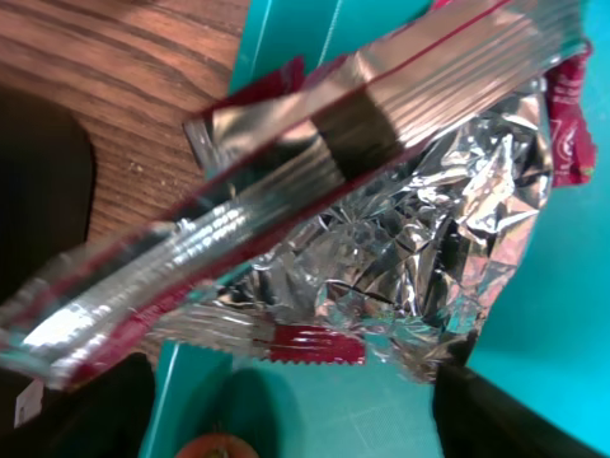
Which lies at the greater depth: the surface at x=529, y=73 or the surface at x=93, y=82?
the surface at x=93, y=82
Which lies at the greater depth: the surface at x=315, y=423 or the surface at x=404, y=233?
the surface at x=315, y=423
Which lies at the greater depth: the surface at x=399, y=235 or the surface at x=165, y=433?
the surface at x=165, y=433
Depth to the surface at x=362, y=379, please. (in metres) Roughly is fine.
0.12 metres
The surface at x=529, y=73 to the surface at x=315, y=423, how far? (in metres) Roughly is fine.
0.10 metres
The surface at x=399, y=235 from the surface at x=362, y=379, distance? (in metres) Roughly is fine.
0.06 metres
